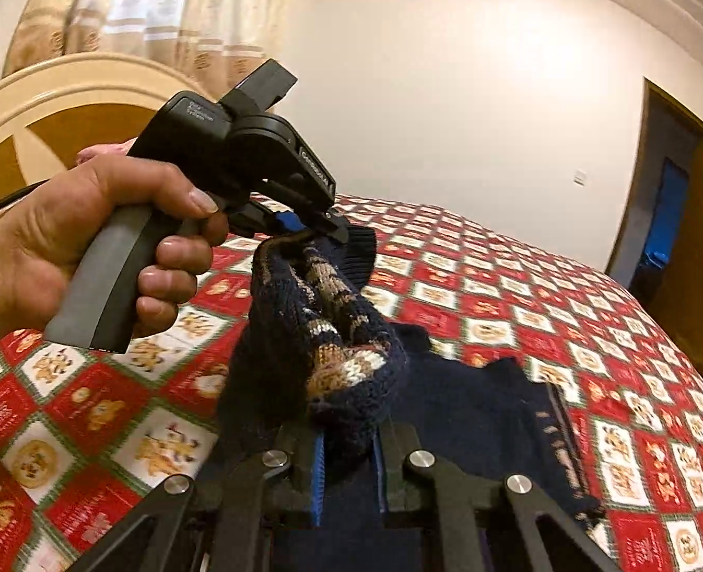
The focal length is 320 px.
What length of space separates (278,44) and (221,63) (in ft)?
1.46

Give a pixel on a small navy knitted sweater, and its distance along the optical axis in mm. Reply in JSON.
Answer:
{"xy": [470, 402], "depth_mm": 281}

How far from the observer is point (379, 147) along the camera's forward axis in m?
1.91

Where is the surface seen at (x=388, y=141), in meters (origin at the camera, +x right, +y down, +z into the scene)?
(0.239, -0.918, 1.889)

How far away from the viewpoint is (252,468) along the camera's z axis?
0.07 m

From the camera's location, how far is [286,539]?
0.495 ft

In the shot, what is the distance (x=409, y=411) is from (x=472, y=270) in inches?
20.65

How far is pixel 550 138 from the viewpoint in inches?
64.92

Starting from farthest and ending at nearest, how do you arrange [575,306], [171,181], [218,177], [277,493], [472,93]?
[472,93] → [575,306] → [218,177] → [171,181] → [277,493]

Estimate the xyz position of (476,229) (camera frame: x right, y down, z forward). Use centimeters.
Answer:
(50.9, -23.8, 123.5)

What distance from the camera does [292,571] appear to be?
0.430ft

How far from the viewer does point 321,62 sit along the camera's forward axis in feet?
5.70

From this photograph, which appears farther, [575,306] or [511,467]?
[575,306]

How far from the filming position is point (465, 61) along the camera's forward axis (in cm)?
158.7

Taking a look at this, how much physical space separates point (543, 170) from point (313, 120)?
1547 millimetres

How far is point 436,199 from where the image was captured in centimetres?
197.6

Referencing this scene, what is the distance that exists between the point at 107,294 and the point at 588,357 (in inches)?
23.23

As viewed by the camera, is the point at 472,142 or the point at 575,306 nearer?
the point at 575,306

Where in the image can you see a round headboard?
[26, 110]
